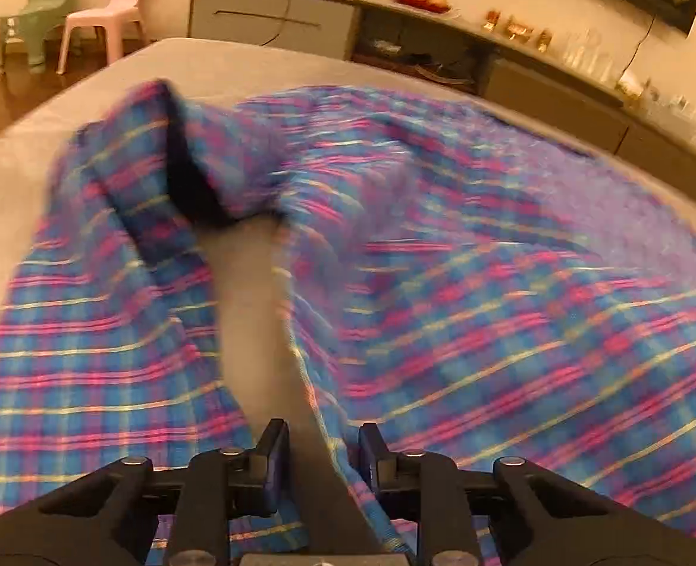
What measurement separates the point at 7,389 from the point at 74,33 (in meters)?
2.092

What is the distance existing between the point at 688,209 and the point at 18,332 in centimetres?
75.7

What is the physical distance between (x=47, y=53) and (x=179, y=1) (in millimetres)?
681

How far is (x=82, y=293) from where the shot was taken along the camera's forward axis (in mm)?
171

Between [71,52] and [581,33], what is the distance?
224.9 centimetres

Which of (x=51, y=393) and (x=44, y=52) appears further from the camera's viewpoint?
(x=44, y=52)

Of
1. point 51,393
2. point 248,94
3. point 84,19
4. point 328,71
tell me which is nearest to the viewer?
point 51,393

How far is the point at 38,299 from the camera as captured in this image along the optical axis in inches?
6.45

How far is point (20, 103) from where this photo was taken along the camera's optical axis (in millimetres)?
1312

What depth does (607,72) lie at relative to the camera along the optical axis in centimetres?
148.3

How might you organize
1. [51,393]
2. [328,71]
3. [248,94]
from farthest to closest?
[328,71] → [248,94] → [51,393]

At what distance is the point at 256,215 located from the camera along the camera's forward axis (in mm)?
238

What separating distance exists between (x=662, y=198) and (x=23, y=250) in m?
0.668

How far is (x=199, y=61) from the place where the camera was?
1.436ft

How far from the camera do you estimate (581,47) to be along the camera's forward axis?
1.451 m

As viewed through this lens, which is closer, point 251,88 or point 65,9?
point 251,88

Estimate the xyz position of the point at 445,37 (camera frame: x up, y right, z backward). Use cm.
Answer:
(92.2, 36.9, -146.0)

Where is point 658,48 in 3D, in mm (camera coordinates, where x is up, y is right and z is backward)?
(1051, 1340, -1380)

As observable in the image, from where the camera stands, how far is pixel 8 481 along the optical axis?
0.107 meters

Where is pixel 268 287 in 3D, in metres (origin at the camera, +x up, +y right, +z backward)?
(-0.002, -0.036, -0.203)

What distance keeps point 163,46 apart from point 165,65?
0.092 meters

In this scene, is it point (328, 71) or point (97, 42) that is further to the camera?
point (97, 42)

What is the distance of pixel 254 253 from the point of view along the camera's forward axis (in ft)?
0.714
